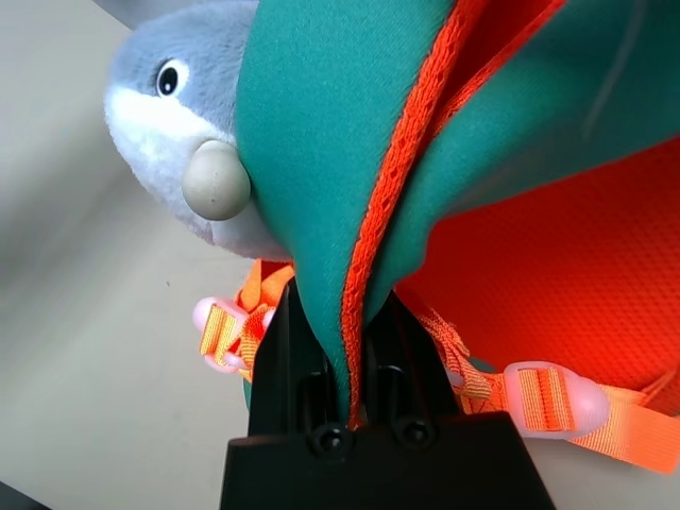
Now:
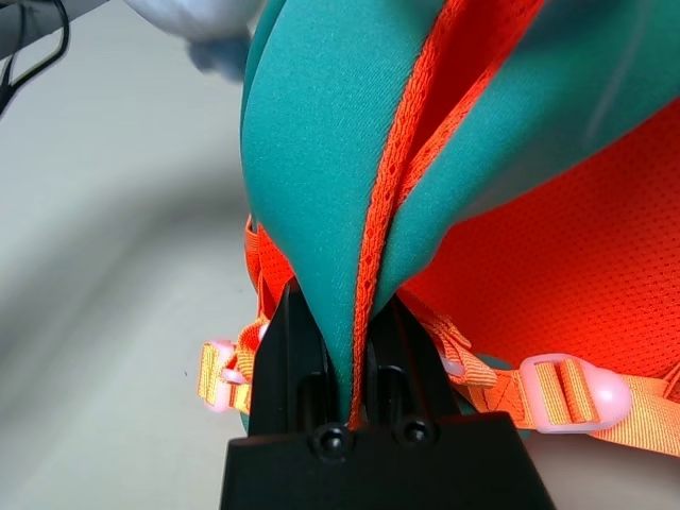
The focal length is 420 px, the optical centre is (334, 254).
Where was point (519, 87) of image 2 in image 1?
moved
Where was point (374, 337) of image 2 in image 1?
on the gripper
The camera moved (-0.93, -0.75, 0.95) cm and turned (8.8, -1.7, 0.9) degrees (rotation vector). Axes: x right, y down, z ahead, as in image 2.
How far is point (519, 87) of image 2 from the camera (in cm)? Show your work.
In image 1: it moved, so can't triangulate
Estimated depth ≈ 7.3 cm
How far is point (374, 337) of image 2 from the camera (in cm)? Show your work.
In image 1: it moves with the camera, so can't triangulate
Estimated depth ≈ 9.2 cm
